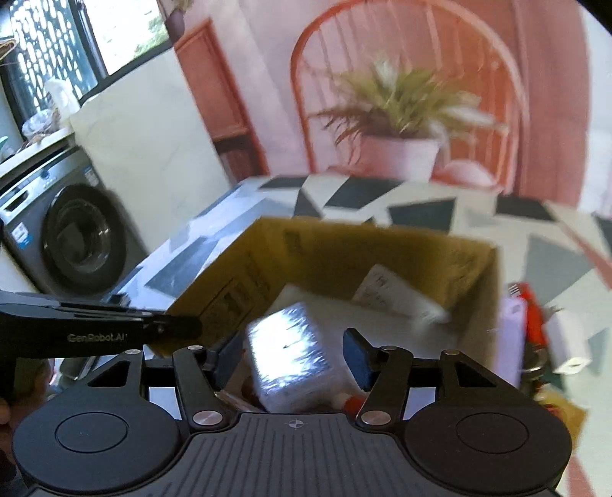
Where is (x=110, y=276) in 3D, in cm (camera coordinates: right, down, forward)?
(-86.5, 4.3, 117.1)

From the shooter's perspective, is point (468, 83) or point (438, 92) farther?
point (438, 92)

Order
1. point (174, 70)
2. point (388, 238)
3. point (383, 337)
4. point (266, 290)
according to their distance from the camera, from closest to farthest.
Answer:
1. point (388, 238)
2. point (383, 337)
3. point (266, 290)
4. point (174, 70)

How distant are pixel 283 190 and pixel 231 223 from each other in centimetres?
12.9

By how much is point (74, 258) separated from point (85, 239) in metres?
0.129

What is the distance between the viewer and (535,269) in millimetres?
240

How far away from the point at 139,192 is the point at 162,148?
27.6 cm

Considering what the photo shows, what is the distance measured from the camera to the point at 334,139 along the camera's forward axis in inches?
20.43

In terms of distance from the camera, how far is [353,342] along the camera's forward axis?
11.1cm

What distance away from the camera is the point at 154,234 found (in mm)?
1465

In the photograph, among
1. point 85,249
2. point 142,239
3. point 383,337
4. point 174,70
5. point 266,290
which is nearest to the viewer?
point 383,337

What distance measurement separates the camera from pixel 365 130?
0.463m

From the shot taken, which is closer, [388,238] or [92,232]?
[388,238]

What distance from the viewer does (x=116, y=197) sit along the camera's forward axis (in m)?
1.281

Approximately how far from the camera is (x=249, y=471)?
41 mm

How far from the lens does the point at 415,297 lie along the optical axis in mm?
211

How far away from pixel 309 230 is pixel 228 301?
3.69 inches

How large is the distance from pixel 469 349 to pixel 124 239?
151.9 cm

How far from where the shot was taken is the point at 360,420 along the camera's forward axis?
5.6 centimetres

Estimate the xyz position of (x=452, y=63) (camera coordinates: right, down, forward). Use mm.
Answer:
(228, -291, 282)

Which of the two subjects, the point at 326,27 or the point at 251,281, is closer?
the point at 251,281

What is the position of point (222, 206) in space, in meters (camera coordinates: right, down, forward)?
(-0.149, -0.131, 0.594)

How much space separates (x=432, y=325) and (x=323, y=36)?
465 mm
